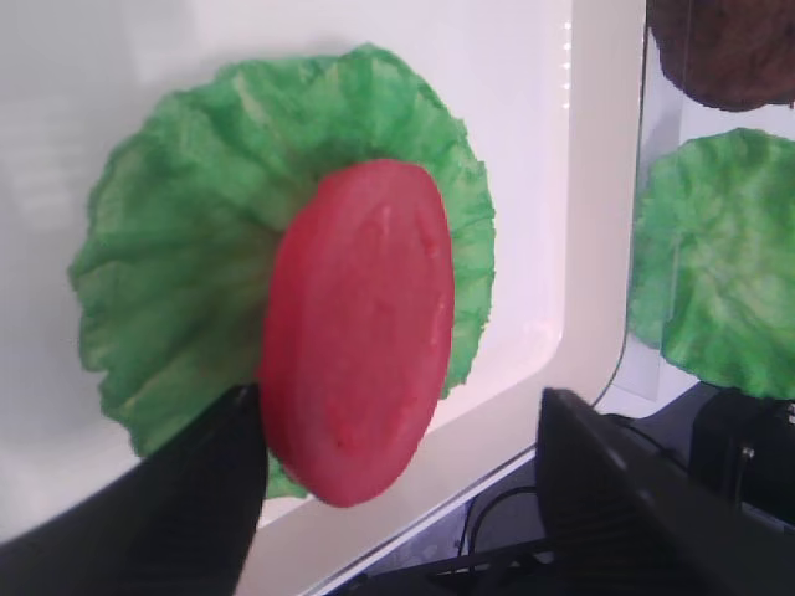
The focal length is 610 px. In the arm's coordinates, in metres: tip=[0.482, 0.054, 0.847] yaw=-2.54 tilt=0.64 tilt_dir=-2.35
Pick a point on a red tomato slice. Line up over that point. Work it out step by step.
Red tomato slice: at (352, 388)
Going straight down, the gripper lands at: (376, 393)
Offset right in the image ≈ -0.006 m
Offset up in the image ≈ 0.003 m
Image right, in the arm's axes = (cos(yaw), sin(yaw)) = (cos(-2.54), sin(-2.54)) = (-0.824, -0.566)
Image up, in the arm's axes = (-sin(yaw), cos(yaw)) = (0.566, -0.824)
Move = offset right × image right + offset up × image up = -0.006 × (-0.824, -0.566) + 0.003 × (0.566, -0.824) = (0.007, 0.001) m
Goal = tip + move = (0.482, 0.054) + (0.007, 0.001) = (0.489, 0.055) m
Length of the move = √(0.007² + 0.001²) = 0.007 m
Already lined up (within 0.02 m)? 0.007 < 0.02, so yes
